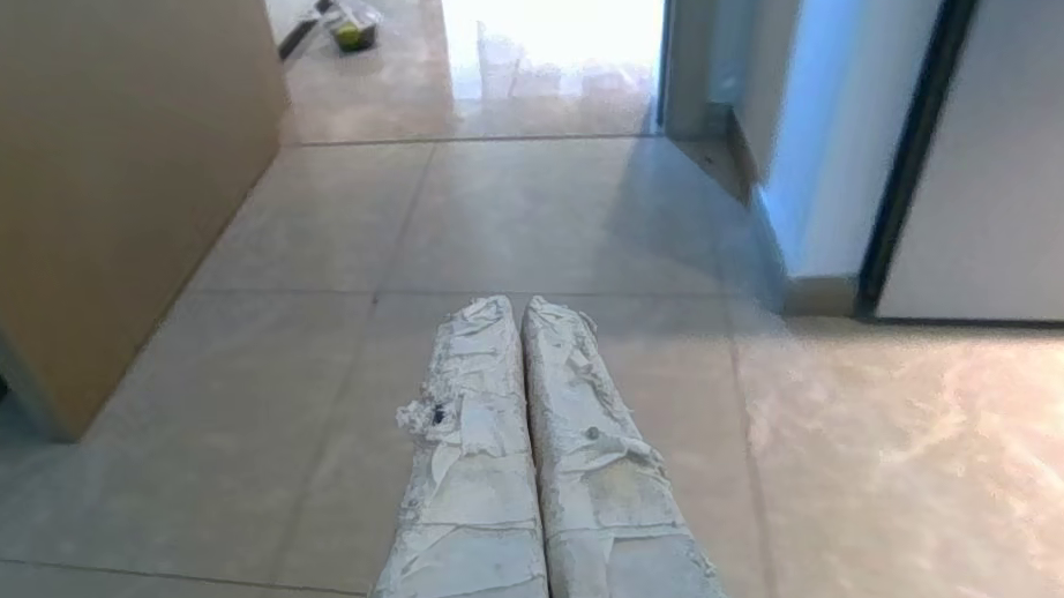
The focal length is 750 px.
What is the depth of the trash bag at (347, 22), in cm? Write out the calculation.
Real size ≈ 17.2 cm
Endpoints: (326, 11), (375, 38)
Size in the image = √((375 - 326)² + (38 - 11)²) = 56 px
Depth = focal length · real size / size in the image = 750 · 17.2 / 56 = 230.4 cm
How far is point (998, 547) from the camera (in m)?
0.869
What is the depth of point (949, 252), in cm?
105.7
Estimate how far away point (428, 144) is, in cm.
181.2
